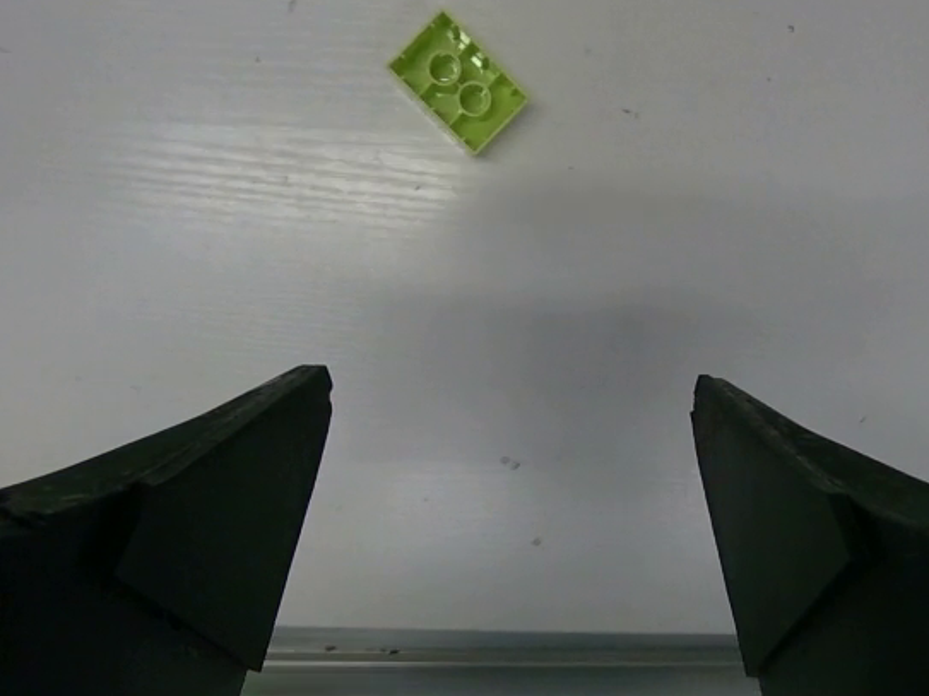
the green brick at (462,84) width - 3.0 centimeters
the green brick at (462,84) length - 4.7 centimeters
